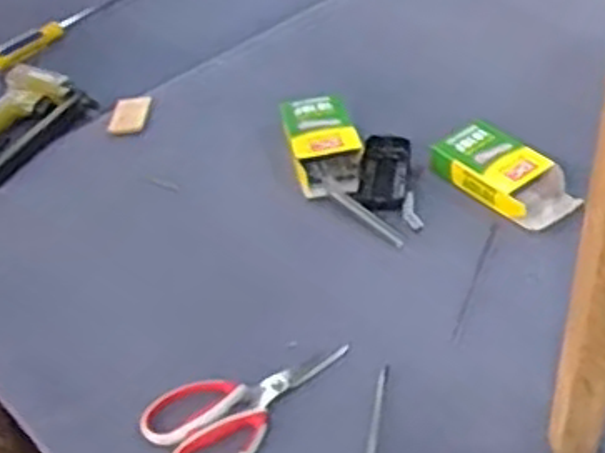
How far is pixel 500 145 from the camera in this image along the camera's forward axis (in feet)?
3.437

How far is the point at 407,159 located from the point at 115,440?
457mm

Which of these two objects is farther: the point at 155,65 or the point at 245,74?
the point at 155,65

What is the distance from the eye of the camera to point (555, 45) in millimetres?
1347

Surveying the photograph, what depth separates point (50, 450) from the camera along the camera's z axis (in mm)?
842

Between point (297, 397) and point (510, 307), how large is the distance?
8.81 inches

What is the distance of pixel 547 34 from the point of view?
4.436 ft

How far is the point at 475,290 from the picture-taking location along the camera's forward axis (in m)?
0.919

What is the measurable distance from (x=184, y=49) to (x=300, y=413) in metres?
0.853

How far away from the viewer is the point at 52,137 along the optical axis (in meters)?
1.179

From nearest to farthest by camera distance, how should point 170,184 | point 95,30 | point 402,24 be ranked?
1. point 170,184
2. point 402,24
3. point 95,30

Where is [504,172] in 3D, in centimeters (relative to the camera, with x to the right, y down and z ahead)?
(21.8, -5.9, 101.2)

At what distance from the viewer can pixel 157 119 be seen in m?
1.193

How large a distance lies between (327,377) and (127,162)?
464mm

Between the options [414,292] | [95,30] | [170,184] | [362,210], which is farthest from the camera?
[95,30]

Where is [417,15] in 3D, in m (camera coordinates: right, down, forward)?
(0.159, -0.291, 1.288)

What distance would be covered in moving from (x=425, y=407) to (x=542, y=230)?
27.4 cm

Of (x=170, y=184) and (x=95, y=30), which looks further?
(x=95, y=30)

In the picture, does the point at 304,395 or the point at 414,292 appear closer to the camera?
the point at 304,395

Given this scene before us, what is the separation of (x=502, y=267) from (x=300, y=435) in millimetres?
285

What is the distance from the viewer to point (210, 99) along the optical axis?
3.875 feet

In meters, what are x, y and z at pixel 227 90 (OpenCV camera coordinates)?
(-0.095, -0.173, 1.183)

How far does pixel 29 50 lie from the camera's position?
1.389m
